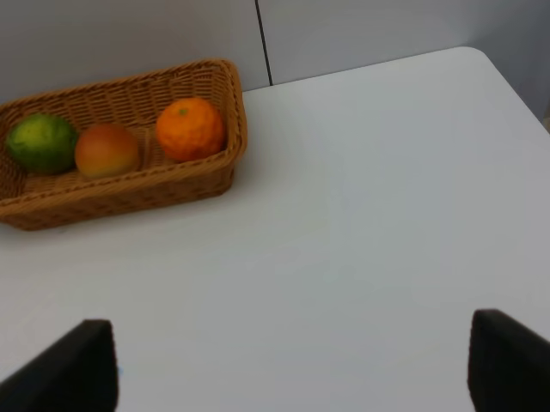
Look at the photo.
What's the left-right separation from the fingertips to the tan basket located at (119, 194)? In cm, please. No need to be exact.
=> left: 15
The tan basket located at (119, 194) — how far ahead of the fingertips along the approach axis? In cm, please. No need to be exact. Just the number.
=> 37
